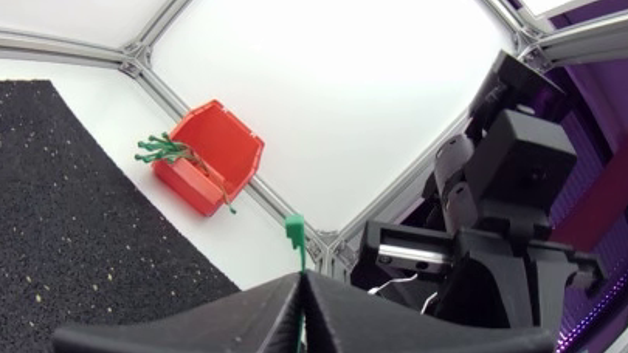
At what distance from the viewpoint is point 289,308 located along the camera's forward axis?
73 mm

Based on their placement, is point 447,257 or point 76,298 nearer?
point 447,257

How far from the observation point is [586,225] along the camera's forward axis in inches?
76.29

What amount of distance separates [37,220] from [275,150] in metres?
0.60

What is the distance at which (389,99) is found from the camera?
0.80 metres

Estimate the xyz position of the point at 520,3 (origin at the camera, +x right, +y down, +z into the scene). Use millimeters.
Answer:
(496, -415, 664)

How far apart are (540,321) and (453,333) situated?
0.12m

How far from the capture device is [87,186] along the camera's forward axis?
14.49 inches

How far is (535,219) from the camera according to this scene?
6.50 inches

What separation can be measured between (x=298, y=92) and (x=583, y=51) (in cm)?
66.1

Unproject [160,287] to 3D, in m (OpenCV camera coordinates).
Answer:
(-0.170, 0.123, 0.350)

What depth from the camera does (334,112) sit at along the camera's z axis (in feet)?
2.65

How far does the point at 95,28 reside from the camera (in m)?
0.60

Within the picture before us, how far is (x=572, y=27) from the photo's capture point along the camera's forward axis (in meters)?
0.54

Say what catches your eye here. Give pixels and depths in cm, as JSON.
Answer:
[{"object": "red box", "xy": [213, 160], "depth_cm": 72.0}]

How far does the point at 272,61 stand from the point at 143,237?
54.4 cm

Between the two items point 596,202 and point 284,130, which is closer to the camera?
point 284,130

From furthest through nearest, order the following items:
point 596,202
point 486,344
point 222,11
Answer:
point 596,202
point 222,11
point 486,344
